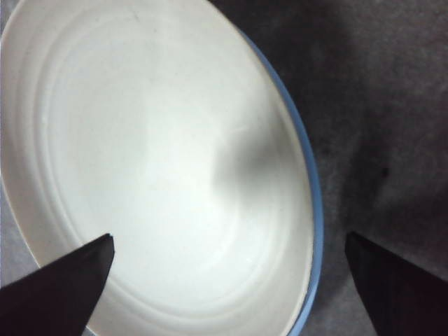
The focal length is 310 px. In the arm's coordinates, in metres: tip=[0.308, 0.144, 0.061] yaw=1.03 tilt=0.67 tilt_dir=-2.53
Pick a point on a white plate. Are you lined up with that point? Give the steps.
White plate: pixel (150, 134)
Spot straight below the gripper: (261, 228)
Gap right in the image ≈ -0.067 m
Gap up in the image ≈ 0.040 m
Image right, in the arm's axes = (cos(yaw), sin(yaw)) = (cos(1.03), sin(1.03)) = (0.515, 0.857)
Image up, in the arm's axes = (-sin(yaw), cos(yaw)) = (-0.857, 0.515)
Move = gap right × image right + gap up × image up = -0.067 × (0.515, 0.857) + 0.040 × (-0.857, 0.515) = (-0.069, -0.037) m
New position = tip + move = (0.308, 0.144) + (-0.069, -0.037) = (0.239, 0.107) m
Distance to move = √((-0.069)² + (-0.037)²) = 0.078 m
Lined up (within 0.02 m)? 0.078 ≥ 0.02, so no
